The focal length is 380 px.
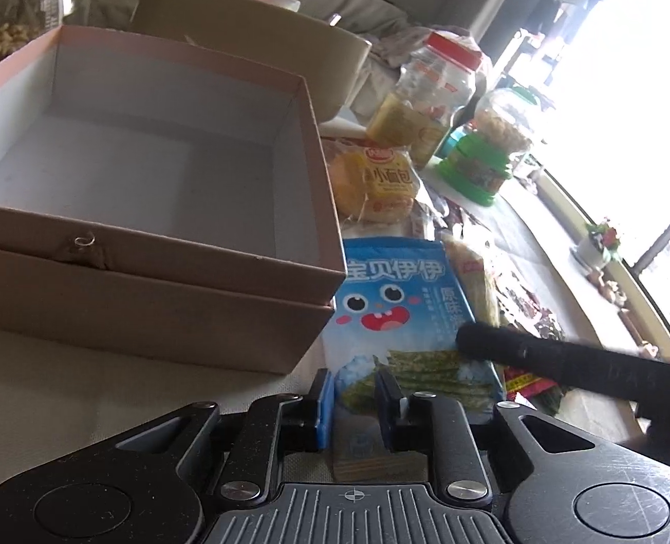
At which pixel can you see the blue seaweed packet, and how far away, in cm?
[398, 317], 17.5 cm

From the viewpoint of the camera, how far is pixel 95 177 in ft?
0.634

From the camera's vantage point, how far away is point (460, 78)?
13.80 inches

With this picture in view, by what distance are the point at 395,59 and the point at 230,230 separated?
1.506 meters

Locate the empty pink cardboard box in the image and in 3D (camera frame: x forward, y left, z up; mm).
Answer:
(156, 163), at (227, 117, 72)

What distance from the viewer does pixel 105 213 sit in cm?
17.9

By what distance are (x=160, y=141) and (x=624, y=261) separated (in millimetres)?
2966

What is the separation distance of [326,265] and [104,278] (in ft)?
0.261

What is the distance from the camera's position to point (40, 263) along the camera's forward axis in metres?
0.099

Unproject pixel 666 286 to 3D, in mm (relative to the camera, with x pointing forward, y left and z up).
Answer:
(1923, -2281, -74)

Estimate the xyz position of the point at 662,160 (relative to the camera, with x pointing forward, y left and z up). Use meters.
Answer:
(1.915, -2.316, 0.837)

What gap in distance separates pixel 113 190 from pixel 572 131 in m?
3.396

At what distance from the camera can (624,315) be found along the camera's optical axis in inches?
78.63

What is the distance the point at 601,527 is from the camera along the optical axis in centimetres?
4.1

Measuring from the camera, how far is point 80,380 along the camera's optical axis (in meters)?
0.121

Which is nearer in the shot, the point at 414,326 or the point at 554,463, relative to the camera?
the point at 554,463

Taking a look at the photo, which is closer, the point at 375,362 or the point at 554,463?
the point at 554,463

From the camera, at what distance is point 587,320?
0.337 m

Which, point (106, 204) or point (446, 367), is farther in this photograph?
point (106, 204)
